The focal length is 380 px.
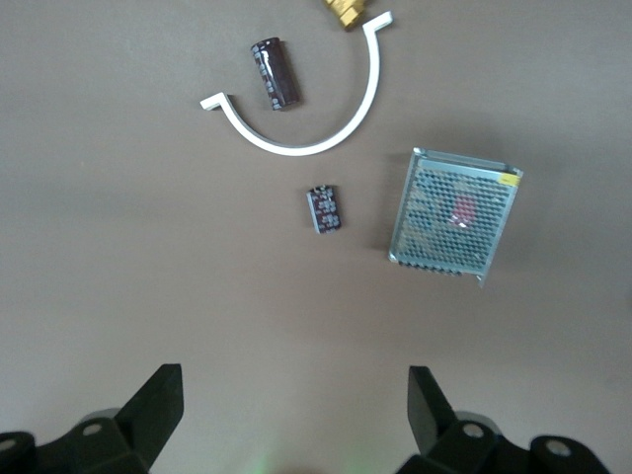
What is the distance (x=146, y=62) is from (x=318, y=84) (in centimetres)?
17.8

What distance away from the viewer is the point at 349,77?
15.01 inches

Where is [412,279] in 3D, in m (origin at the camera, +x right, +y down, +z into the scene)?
(0.111, 0.046, 0.457)

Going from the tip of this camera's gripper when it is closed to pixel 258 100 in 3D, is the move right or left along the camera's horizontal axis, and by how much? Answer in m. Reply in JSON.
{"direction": "left", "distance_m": 0.053}

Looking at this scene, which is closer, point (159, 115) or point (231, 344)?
point (159, 115)

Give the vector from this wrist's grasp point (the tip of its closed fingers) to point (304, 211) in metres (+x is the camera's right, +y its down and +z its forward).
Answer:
(-0.006, -0.096, 0.273)

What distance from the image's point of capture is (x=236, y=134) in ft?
1.345

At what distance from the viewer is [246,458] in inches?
23.07

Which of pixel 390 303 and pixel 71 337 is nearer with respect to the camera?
pixel 390 303

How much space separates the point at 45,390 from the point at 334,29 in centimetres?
63.0

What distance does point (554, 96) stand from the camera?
1.228 feet

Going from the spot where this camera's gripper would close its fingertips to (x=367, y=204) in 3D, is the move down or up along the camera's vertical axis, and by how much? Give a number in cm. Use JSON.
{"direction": "up", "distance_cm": 10.3}

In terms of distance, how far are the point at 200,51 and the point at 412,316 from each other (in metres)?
0.380

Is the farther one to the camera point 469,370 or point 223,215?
point 469,370

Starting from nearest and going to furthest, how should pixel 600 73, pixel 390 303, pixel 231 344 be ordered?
1. pixel 600 73
2. pixel 390 303
3. pixel 231 344

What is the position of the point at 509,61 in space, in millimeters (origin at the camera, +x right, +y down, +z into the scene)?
(183, -173, 366)

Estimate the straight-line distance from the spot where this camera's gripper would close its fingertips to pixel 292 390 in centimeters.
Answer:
39.6

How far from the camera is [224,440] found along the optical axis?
57.6 cm

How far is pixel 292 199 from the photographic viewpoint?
43.3 centimetres

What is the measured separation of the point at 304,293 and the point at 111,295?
0.831ft

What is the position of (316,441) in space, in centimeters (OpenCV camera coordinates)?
(-0.4, 29.7, 56.3)

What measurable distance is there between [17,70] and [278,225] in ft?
1.045

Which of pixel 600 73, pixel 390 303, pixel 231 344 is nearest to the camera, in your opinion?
pixel 600 73

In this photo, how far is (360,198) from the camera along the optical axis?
1.399 ft

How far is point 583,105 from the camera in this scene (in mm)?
375

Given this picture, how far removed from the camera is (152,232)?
18.02 inches

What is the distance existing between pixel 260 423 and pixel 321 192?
36.4 centimetres
